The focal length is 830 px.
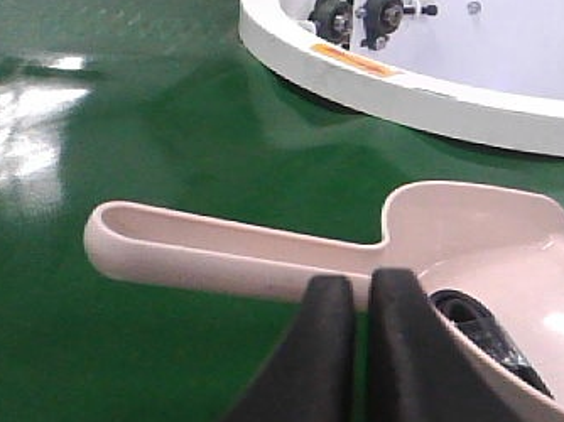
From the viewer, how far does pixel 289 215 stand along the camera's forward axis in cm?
50.9

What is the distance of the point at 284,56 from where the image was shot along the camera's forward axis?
699mm

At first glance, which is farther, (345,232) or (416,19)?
(416,19)

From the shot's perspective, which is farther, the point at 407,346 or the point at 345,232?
the point at 345,232

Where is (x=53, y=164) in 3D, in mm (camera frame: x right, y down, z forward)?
(-145, -31, 546)

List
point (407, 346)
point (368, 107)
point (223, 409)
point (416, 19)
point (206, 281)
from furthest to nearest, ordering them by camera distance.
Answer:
point (416, 19) → point (368, 107) → point (223, 409) → point (206, 281) → point (407, 346)

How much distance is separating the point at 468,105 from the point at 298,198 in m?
0.166

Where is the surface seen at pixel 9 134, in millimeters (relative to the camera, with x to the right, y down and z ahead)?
(-183, -53, 581)

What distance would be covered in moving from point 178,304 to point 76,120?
244mm

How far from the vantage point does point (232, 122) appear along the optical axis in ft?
2.068

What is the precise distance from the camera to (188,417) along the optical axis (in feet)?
1.147

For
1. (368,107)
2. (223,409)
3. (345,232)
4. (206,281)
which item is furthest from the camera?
(368,107)

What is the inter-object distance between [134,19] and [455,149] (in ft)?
1.289

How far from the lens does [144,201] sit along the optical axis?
51.2 cm

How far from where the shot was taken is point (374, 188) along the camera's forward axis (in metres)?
0.548

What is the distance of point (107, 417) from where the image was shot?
348 mm

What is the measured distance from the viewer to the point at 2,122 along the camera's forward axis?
1.959ft

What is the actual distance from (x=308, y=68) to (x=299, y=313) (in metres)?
0.588

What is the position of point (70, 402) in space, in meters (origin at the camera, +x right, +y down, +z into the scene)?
(-0.083, 0.075, 0.353)

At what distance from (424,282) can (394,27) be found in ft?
2.281

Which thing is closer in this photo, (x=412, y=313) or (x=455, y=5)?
(x=412, y=313)

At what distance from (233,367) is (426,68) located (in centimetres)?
83.1

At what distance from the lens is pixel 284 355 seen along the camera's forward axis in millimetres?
92
